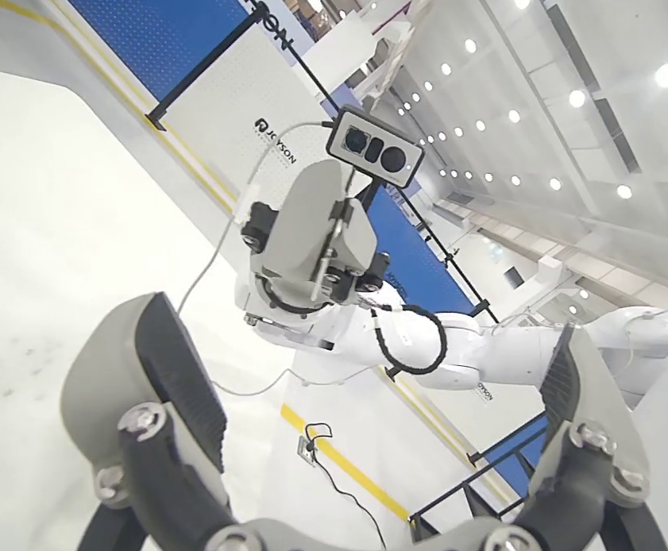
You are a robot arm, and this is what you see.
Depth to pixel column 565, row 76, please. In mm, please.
4122 mm.
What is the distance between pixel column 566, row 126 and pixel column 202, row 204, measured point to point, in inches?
176.5 in.
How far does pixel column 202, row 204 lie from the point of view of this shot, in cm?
291.5 cm.
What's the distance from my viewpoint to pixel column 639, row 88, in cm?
339.8 cm.
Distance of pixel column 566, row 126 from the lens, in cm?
461.1 cm.
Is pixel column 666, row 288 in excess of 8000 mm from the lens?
No.
